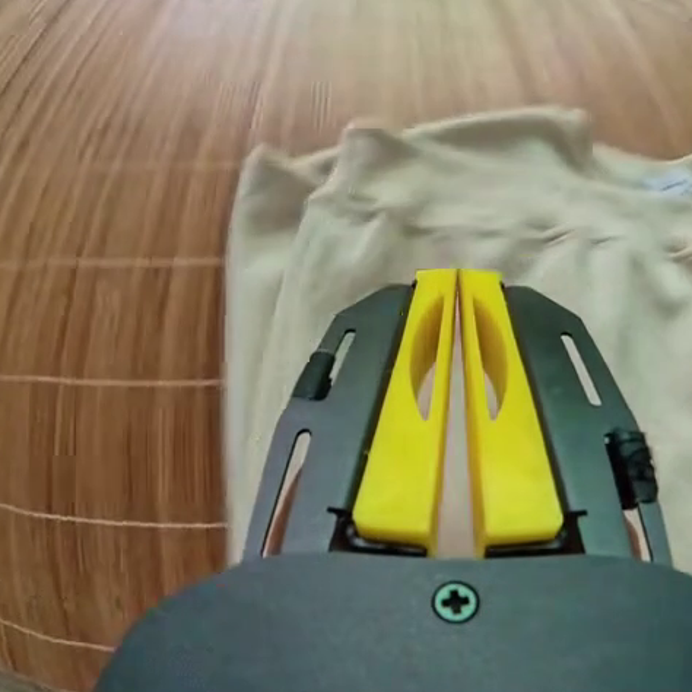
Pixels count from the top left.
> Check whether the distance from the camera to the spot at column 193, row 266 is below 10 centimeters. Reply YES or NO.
NO
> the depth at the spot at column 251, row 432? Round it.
19 centimeters
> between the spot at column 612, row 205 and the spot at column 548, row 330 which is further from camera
the spot at column 612, row 205
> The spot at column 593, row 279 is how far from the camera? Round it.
21 centimeters
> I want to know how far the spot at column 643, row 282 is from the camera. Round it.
22 centimeters
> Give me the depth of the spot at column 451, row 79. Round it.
29 centimeters
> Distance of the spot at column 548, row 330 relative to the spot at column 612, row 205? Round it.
23 centimeters
